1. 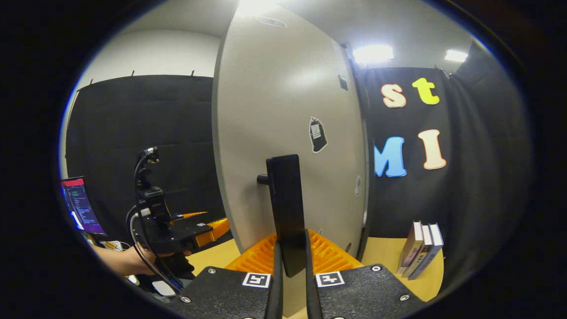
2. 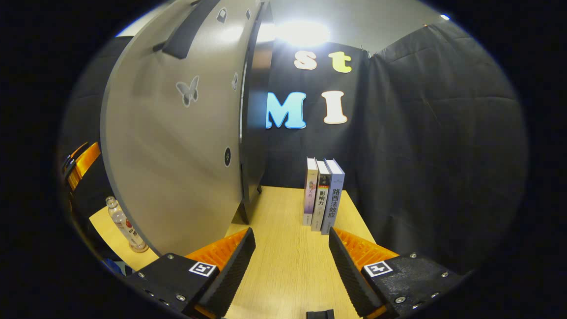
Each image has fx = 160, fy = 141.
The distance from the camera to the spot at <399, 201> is 0.614 m.
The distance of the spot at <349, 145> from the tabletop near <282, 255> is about 0.818 m.
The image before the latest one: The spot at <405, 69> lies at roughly 0.737 m from the camera.
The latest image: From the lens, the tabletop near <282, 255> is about 0.372 m away.
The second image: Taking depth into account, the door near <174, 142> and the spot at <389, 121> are 0.975 m apart.
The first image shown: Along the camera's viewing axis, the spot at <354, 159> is 0.288 m out.
